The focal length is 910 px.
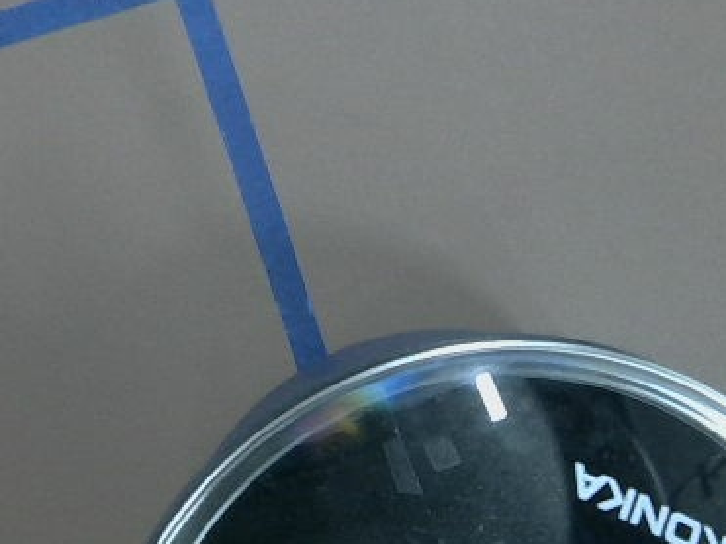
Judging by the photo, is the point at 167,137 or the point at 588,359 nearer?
the point at 588,359

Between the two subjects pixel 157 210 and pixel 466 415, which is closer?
pixel 466 415

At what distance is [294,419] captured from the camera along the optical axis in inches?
7.36

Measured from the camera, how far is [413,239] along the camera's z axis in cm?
27.5

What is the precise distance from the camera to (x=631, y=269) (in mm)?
281

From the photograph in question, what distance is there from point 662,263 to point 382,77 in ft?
0.340

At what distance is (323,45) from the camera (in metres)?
0.272

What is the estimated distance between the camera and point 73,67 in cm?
26.6

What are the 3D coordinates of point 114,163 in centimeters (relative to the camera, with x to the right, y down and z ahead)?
(-7.3, -3.2, 26.8)

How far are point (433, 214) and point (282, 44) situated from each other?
0.067 metres

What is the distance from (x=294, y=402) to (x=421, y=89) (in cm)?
12.3

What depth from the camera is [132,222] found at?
269mm

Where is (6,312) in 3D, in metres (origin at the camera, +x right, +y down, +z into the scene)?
(-0.104, 0.012, 0.267)

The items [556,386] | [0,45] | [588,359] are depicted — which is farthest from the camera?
[0,45]

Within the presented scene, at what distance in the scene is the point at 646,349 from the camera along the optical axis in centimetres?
28.1

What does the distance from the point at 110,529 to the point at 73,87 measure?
0.131 meters

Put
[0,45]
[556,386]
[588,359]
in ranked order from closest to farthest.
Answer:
[588,359]
[556,386]
[0,45]

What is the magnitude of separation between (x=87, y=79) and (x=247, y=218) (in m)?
0.061

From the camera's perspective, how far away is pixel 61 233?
0.267 metres

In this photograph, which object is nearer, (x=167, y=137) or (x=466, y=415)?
(x=466, y=415)

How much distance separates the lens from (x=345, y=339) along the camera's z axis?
27.4 cm

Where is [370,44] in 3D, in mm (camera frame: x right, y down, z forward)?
(2, -68, 273)

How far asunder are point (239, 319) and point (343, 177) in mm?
53
